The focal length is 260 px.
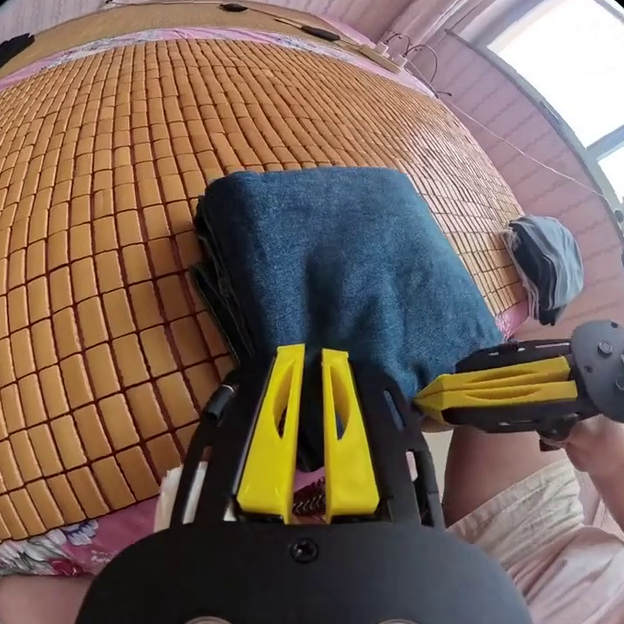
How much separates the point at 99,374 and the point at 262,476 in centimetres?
18.8

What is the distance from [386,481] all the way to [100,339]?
229mm

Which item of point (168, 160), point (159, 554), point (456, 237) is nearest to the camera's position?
point (159, 554)

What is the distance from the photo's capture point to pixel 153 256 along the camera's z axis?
21.6cm

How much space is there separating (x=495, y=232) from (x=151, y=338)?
0.738 metres

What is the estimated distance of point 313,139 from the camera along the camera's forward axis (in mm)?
373

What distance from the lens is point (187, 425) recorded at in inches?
7.04

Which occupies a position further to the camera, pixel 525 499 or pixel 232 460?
pixel 525 499

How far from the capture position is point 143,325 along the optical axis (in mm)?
192

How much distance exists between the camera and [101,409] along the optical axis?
0.506ft

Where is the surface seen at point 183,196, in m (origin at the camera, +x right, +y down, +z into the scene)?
(-0.139, -0.129, 0.251)

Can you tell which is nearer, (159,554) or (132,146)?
(159,554)

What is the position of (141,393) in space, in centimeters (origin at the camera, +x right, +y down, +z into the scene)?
(-13.6, 6.0, 17.3)

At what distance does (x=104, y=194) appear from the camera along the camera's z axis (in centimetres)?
21.5

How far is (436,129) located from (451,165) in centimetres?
20.8

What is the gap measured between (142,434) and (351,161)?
44.4cm

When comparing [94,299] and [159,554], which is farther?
[94,299]

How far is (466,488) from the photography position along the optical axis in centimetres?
26.5

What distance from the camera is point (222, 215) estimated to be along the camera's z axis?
179 millimetres

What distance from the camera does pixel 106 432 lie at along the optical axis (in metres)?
0.150

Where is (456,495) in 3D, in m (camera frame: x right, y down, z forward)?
(0.206, 0.249, 0.269)

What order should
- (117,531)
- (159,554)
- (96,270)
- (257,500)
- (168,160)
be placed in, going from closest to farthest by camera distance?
(159,554) → (257,500) → (117,531) → (96,270) → (168,160)

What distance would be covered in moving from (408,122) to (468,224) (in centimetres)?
35.0
